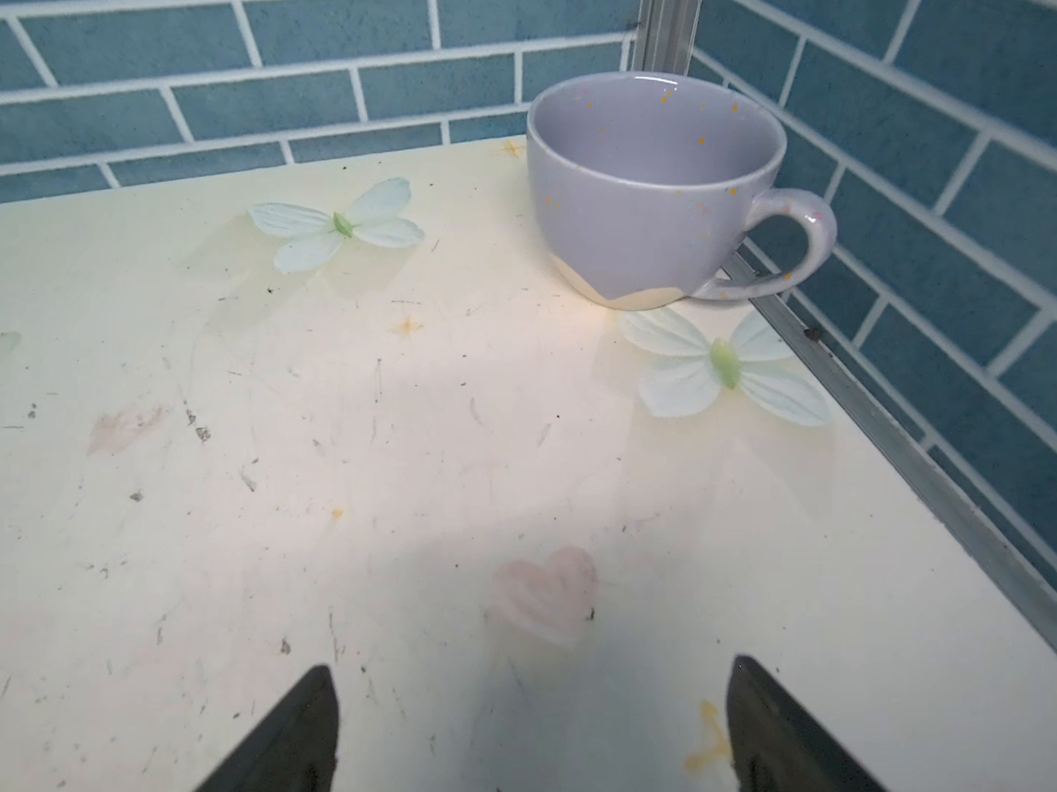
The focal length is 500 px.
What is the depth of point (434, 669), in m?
0.16
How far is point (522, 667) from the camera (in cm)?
16.1
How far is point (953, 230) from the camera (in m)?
0.23
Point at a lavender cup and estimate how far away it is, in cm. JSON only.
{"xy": [656, 154], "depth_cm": 28.2}
